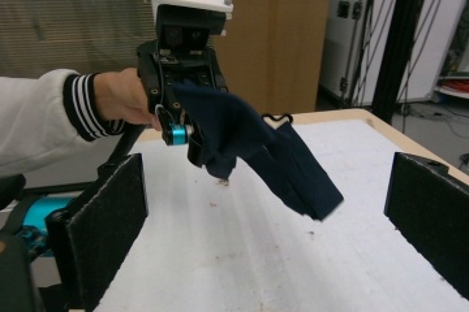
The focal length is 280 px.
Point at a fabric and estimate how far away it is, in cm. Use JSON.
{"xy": [24, 128], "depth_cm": 31.7}
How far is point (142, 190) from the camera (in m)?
0.10
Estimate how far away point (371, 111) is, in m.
1.43
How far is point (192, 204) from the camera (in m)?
0.40
